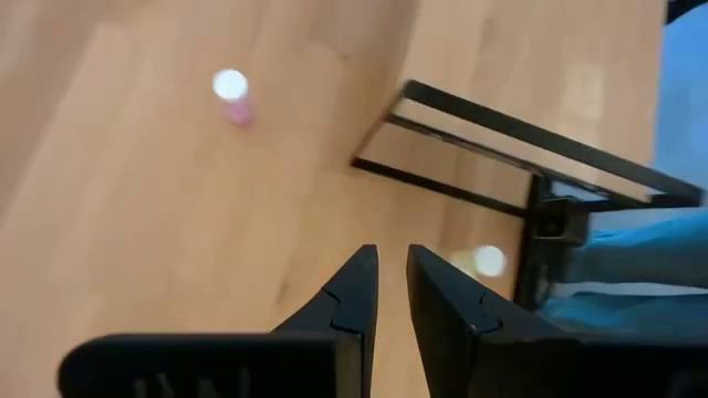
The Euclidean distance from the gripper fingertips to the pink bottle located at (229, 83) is 25 centimetres.
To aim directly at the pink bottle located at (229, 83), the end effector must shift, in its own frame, up.
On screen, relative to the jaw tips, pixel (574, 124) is higher.
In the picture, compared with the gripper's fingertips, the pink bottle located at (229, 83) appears higher.
